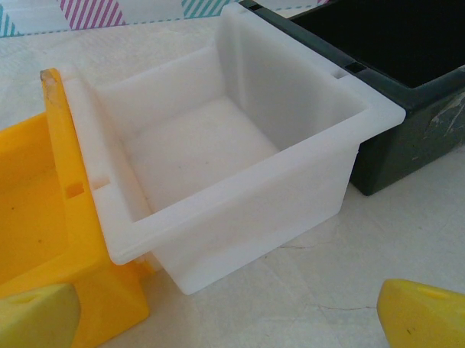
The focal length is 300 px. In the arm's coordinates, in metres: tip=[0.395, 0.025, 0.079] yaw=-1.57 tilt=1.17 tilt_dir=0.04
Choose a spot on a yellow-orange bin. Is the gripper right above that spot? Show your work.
Yellow-orange bin: pixel (43, 240)
Spot straight below the gripper: (243, 346)
Offset right in the image ≈ -0.126 m
Offset up in the image ≈ 0.066 m
Image right, in the arm's axes = (cos(yaw), sin(yaw)) = (cos(-1.57), sin(-1.57)) = (0.001, -1.000)
Image up, in the arm's axes = (-sin(yaw), cos(yaw)) = (1.000, 0.001)
Move = offset right · image right + offset up · image up = -0.126 · (0.001, -1.000) + 0.066 · (1.000, 0.001) = (0.066, 0.126) m
New position = tip + move = (0.395, 0.025) + (0.066, 0.126) = (0.461, 0.151) m
Length of the move = √(0.066² + 0.126²) = 0.142 m
Lined up (within 0.02 m)? 0.142 ≥ 0.02, so no
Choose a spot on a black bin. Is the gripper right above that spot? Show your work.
Black bin: pixel (407, 47)
Spot straight below the gripper: (243, 346)
Offset right in the image ≈ 0.158 m
Offset up in the image ≈ 0.227 m
Image right, in the arm's axes = (cos(yaw), sin(yaw)) = (cos(-1.57), sin(-1.57)) = (0.001, -1.000)
Image up, in the arm's axes = (-sin(yaw), cos(yaw)) = (1.000, 0.001)
Move = offset right · image right + offset up · image up = 0.158 · (0.001, -1.000) + 0.227 · (1.000, 0.001) = (0.227, -0.158) m
New position = tip + move = (0.395, 0.025) + (0.227, -0.158) = (0.622, -0.133) m
Length of the move = √(0.227² + (-0.158)²) = 0.277 m
Lined up (within 0.02 m)? 0.277 ≥ 0.02, so no
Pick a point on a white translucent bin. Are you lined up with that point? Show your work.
White translucent bin: pixel (219, 153)
Spot straight below the gripper: (243, 346)
Offset right in the image ≈ -0.011 m
Offset up in the image ≈ 0.129 m
Image right, in the arm's axes = (cos(yaw), sin(yaw)) = (cos(-1.57), sin(-1.57)) = (0.001, -1.000)
Image up, in the arm's axes = (-sin(yaw), cos(yaw)) = (1.000, 0.001)
Move = offset right · image right + offset up · image up = -0.011 · (0.001, -1.000) + 0.129 · (1.000, 0.001) = (0.129, 0.011) m
New position = tip + move = (0.395, 0.025) + (0.129, 0.011) = (0.524, 0.036) m
Length of the move = √(0.129² + 0.011²) = 0.129 m
Lined up (within 0.02 m)? 0.129 ≥ 0.02, so no
